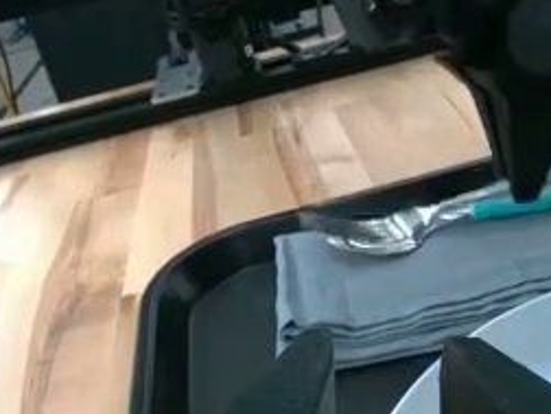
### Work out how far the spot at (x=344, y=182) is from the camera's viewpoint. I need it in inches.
Depth: 19.5 inches.

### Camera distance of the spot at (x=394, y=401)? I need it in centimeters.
Somewhere near 29.8 centimeters.

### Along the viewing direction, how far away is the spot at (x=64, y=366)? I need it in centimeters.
Approximately 39.0 centimeters.

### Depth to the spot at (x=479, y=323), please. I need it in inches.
Somewhere near 12.7 inches.

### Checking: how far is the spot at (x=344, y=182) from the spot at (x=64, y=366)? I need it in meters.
It's about 0.219 meters.

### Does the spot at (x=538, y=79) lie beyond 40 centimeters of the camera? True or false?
false

